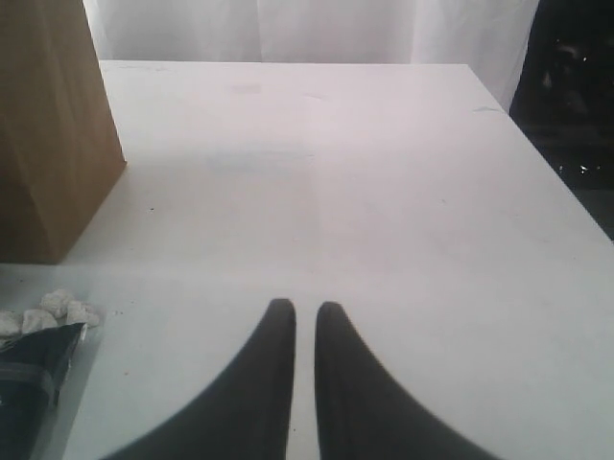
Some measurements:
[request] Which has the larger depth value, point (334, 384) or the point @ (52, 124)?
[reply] point @ (52, 124)
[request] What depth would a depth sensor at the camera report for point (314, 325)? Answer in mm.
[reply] 316
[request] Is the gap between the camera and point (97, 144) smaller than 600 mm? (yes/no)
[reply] Yes
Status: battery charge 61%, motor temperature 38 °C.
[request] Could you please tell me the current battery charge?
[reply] It is 61%.
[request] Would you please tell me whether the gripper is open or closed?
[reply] The gripper looks slightly open, with a narrow gap between its finger tips.
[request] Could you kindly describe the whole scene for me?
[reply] The view looks across a mostly empty, pale surface, with two dark, blurry fingers reaching in from the bottom. A brown, box-like object stands at the upper left, and a dark object with some pale, lumpy items next to it is at the lower left. The background is whitish, with a dark area at the upper right.
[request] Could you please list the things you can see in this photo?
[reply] I can see a white surface, a brown box-like object, a dark object beside some pale lumpy items, and two dark gripper fingers.
